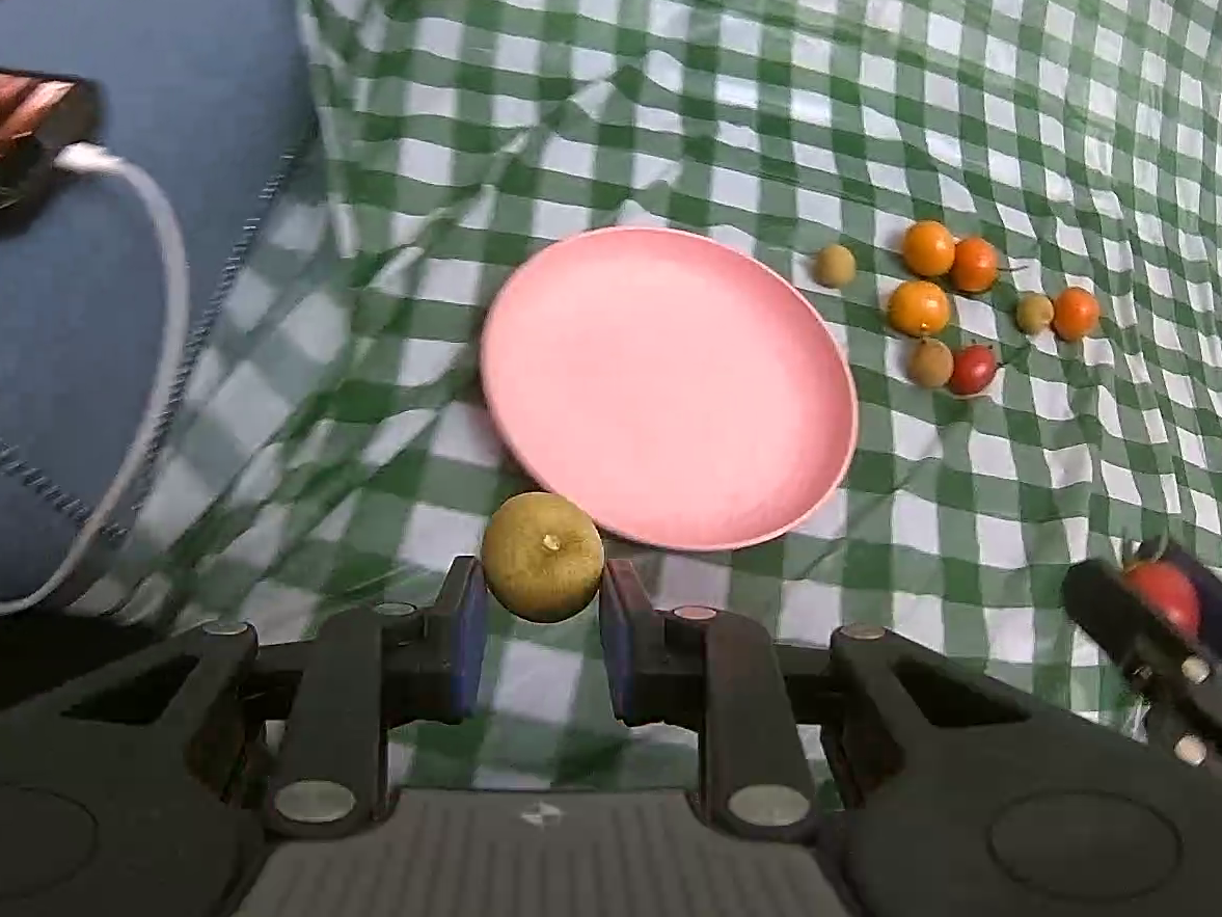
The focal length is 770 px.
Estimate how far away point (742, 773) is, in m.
0.064
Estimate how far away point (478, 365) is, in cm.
39.4
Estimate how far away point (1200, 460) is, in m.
0.424
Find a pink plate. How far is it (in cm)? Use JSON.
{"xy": [668, 386], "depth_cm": 40.2}
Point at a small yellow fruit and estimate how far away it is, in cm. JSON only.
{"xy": [541, 550], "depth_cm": 14.0}
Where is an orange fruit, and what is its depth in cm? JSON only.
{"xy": [927, 246], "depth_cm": 46.7}
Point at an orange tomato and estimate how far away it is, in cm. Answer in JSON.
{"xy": [973, 274], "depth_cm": 46.5}
